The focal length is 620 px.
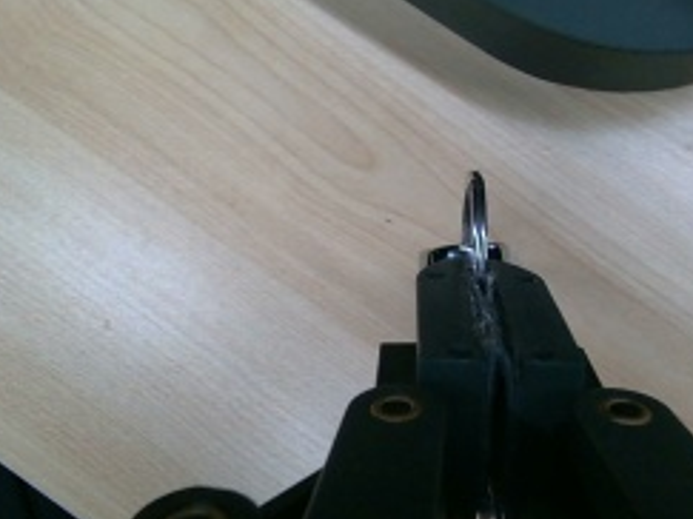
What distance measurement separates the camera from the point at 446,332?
86 millimetres

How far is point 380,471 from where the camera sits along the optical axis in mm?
63

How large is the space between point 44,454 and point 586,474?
0.176m

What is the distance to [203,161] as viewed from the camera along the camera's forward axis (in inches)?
7.50

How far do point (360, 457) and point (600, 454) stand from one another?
2.6cm

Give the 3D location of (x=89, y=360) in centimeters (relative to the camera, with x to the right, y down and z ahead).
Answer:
(-7.5, 3.0, 19.2)

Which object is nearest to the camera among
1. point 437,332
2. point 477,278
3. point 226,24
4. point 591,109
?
point 437,332

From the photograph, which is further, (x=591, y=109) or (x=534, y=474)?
(x=591, y=109)

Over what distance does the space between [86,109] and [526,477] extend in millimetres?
172

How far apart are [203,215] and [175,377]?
0.159 feet

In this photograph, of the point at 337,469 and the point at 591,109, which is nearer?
the point at 337,469

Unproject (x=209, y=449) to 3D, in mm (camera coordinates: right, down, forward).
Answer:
(-39, 55, 184)

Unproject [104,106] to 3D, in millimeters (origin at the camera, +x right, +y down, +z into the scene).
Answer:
(-71, -45, 197)

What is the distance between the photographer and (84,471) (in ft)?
0.625

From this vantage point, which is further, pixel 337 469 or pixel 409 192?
pixel 409 192

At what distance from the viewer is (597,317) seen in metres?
0.168

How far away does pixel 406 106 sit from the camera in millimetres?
181

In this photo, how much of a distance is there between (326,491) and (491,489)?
32mm

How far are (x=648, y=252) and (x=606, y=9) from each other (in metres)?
0.070

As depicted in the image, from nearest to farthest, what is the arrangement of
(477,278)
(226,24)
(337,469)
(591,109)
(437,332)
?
(337,469) < (437,332) < (477,278) < (591,109) < (226,24)

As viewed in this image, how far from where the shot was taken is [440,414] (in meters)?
0.072

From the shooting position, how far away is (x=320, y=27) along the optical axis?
18.7 cm

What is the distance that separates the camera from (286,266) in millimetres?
184
